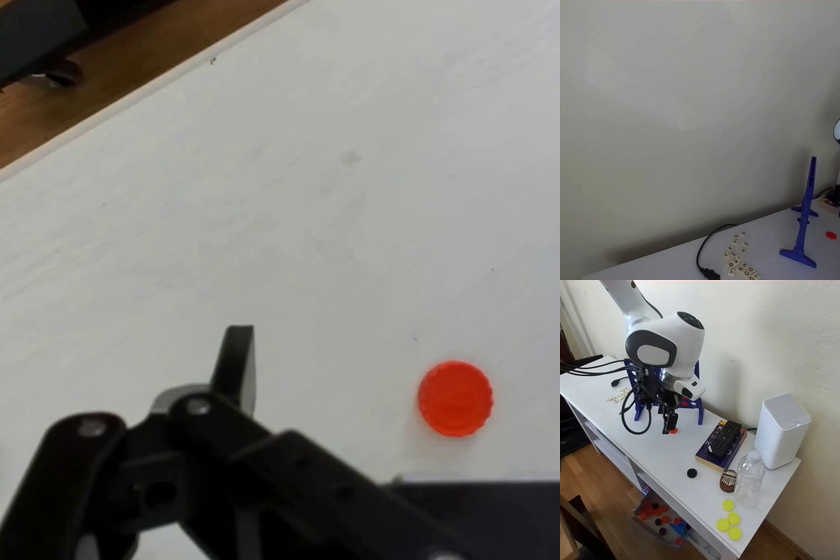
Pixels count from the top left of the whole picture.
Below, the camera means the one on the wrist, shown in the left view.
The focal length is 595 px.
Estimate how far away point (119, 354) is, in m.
0.24
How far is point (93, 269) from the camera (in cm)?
23.6
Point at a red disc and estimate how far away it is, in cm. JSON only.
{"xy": [455, 399], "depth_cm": 25.4}
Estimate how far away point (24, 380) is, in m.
0.23
